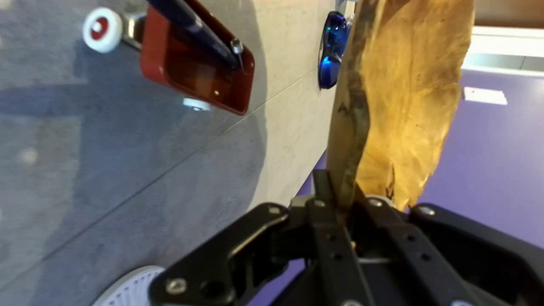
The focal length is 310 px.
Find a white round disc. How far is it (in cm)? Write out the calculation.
Position in the image: (103, 24)
Endpoints: (84, 21), (121, 38)
Apparent size = sqrt((121 - 84)^2 + (38 - 21)^2) = 41 px
Actual size ≈ 2.0 cm
Distance = focal length * actual size / apparent size = 310 * 2.0 / 41 = 15.1 cm
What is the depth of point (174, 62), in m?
0.168
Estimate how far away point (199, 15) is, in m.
0.171
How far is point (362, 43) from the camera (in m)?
0.120
